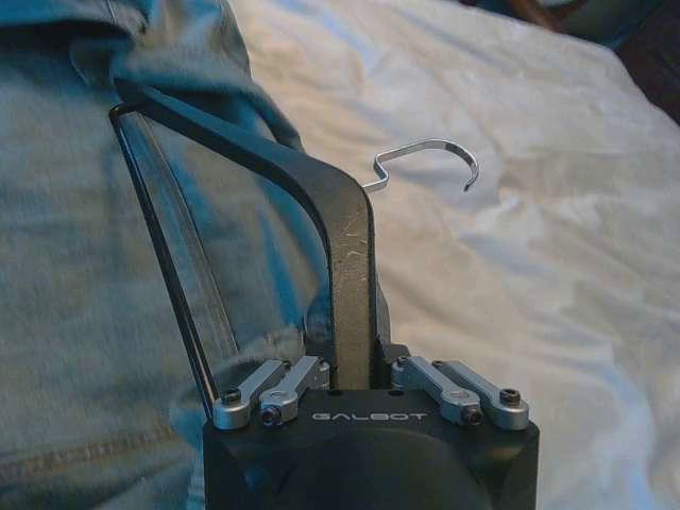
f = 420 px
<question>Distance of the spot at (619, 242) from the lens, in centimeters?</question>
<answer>Depth: 64.2 centimeters.</answer>
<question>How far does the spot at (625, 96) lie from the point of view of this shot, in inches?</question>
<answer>Maybe 41.7 inches.</answer>
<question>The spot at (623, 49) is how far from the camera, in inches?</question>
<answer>Looks like 93.6 inches.</answer>
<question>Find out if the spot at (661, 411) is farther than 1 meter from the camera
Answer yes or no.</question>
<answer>No.</answer>
